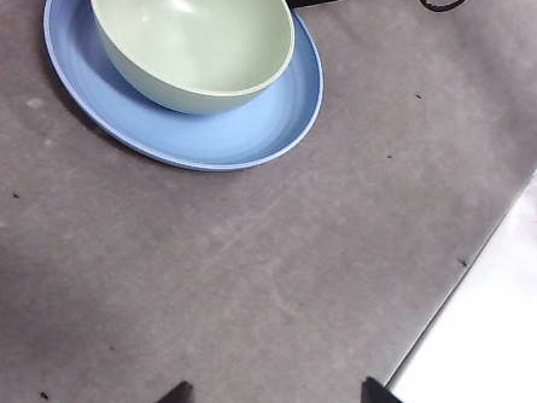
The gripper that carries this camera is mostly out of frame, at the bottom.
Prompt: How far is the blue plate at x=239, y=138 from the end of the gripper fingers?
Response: 12.2 in, roughly.

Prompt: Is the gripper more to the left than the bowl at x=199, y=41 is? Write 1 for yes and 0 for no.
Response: 0

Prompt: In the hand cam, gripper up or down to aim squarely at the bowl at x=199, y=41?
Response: Up, in the image.

